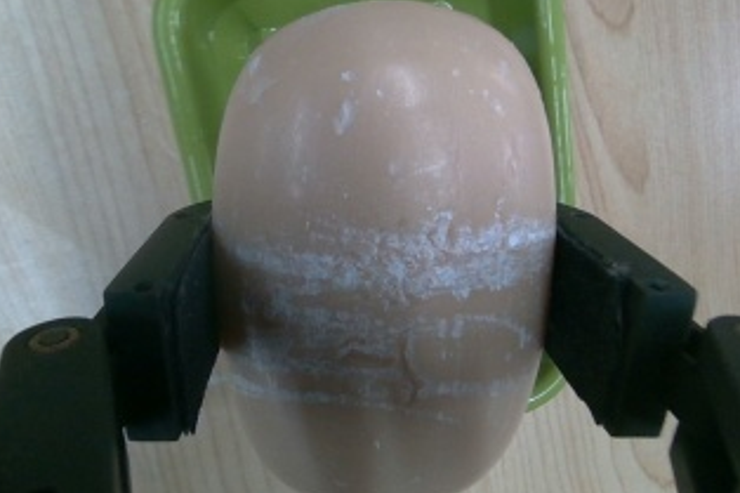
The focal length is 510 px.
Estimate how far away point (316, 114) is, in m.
0.067
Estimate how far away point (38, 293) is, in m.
0.154
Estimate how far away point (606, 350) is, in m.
0.073
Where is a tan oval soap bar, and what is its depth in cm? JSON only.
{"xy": [385, 201], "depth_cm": 6.7}
